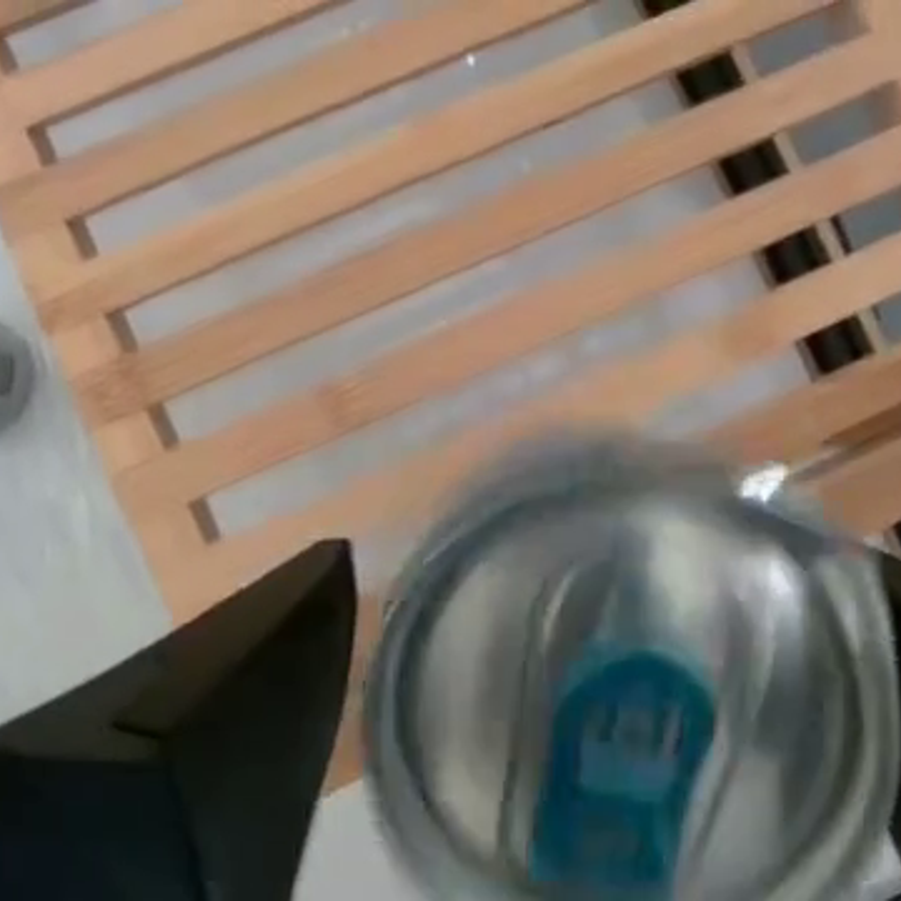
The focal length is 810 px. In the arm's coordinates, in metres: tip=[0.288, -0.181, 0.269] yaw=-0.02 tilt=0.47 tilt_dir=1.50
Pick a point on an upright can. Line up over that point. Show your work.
Upright can: at (629, 664)
Where the gripper would land: (579, 586)
Offset right in the picture: about 0.002 m
Offset up in the picture: about -0.007 m
Picture right, in the arm's axes = (cos(yaw), sin(yaw)) = (cos(-0.02), sin(-0.02)) = (1.000, -0.020)
Picture up, in the arm's axes = (-sin(yaw), cos(yaw)) = (0.020, 1.000)
Move = offset right * picture right + offset up * picture up = 0.002 * (1.000, -0.020) + (-0.007) * (0.020, 1.000) = (0.002, -0.007) m
Target = tip + move = (0.288, -0.181) + (0.002, -0.007) = (0.290, -0.188) m
Length of the move = sqrt(0.002^2 + (-0.007)^2) = 0.007 m
Already lined up (within 0.02 m)? 0.007 < 0.02, so yes
